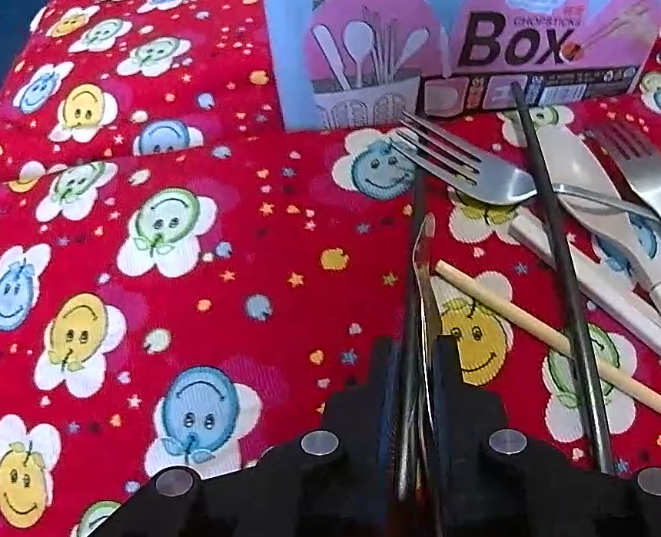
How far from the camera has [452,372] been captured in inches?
4.04

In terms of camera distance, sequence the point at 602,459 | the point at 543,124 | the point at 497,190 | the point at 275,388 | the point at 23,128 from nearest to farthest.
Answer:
the point at 602,459 → the point at 275,388 → the point at 497,190 → the point at 543,124 → the point at 23,128

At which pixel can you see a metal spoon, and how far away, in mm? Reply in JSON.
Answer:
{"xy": [426, 286], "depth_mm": 143}

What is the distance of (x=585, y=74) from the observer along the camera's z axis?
18.3cm

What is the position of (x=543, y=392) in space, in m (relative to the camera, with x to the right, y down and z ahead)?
(0.063, 0.039, 0.130)

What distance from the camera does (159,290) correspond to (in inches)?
6.28

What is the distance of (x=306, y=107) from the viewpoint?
186mm

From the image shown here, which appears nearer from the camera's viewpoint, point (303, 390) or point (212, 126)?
point (303, 390)

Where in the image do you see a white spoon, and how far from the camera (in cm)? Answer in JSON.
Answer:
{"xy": [572, 162], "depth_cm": 16.4}

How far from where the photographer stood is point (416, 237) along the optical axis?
0.154 m

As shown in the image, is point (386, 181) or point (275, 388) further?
point (386, 181)

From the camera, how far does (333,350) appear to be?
145mm

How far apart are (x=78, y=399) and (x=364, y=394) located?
10.4 cm

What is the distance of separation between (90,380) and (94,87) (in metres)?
0.160

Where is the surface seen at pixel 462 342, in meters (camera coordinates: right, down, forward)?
(0.040, 0.023, 0.141)

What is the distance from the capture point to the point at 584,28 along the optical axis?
0.524 ft

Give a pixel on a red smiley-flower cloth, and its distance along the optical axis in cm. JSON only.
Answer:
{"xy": [122, 278], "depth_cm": 16.3}

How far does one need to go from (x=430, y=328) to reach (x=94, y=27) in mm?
281

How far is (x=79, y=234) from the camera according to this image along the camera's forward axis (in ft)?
0.568

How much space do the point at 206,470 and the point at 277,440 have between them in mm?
24
